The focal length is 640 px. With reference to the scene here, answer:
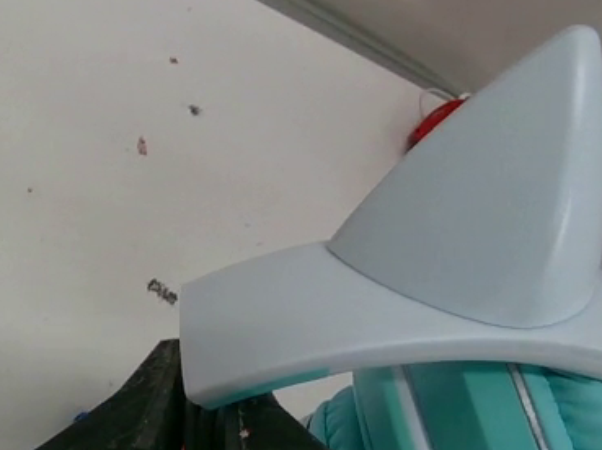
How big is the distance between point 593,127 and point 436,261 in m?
0.031

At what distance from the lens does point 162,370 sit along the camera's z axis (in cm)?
12.5

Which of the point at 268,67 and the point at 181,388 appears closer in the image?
the point at 181,388

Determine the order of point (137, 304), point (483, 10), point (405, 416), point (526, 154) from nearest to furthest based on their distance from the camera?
point (526, 154) → point (405, 416) → point (137, 304) → point (483, 10)

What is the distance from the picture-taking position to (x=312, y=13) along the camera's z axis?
0.725 metres

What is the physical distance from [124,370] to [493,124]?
15.80 inches

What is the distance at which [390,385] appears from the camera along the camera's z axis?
0.427 feet

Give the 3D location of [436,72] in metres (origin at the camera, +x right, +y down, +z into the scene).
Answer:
(0.173, -0.196, 0.879)

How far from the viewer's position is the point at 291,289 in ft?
0.384

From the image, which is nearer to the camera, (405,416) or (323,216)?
(405,416)

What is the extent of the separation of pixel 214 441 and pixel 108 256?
1.246ft

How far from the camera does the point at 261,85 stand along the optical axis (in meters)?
0.634

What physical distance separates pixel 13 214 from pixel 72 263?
2.08 inches

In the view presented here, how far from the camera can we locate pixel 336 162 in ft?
2.251

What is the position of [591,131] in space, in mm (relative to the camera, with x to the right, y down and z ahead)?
(44, -14, 105)

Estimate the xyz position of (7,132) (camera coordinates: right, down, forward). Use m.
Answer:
(-0.206, -0.065, 0.438)

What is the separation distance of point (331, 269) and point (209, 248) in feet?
1.403

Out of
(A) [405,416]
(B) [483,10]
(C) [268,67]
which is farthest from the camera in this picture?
(B) [483,10]

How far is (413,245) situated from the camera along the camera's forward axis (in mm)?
112

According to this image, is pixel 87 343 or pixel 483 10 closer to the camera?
pixel 87 343

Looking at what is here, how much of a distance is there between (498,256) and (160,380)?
0.064m

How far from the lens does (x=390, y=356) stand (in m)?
0.104

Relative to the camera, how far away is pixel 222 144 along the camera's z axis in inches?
22.84
